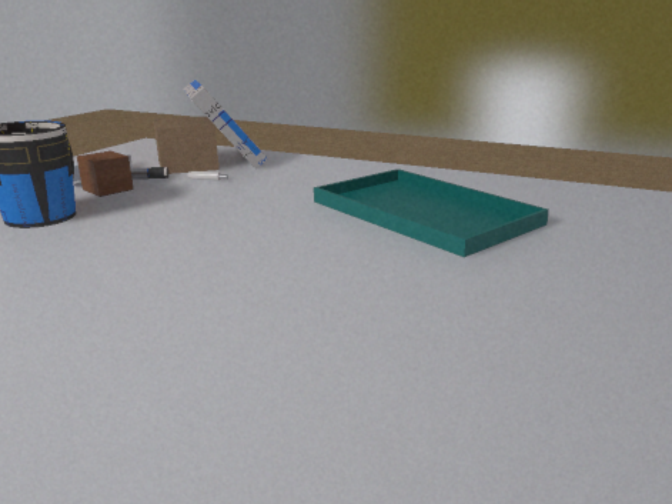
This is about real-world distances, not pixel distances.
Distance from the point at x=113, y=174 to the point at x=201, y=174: 10.4 cm
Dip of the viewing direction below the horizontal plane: 22 deg
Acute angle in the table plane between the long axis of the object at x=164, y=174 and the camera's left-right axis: 3 deg
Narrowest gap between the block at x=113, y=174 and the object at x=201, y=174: 7.0 cm
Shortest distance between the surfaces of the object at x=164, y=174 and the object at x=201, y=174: 2.6 cm
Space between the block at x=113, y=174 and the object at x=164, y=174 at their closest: 1.6 cm
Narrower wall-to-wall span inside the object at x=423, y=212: 12.6 cm
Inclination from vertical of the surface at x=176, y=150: 0 deg
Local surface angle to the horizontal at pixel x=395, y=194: 0 deg
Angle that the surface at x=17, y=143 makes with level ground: 89 deg
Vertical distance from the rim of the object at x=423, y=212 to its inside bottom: 1.3 cm
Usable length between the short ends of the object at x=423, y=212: 21.4 cm
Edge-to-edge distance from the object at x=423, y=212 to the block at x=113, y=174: 22.2 cm
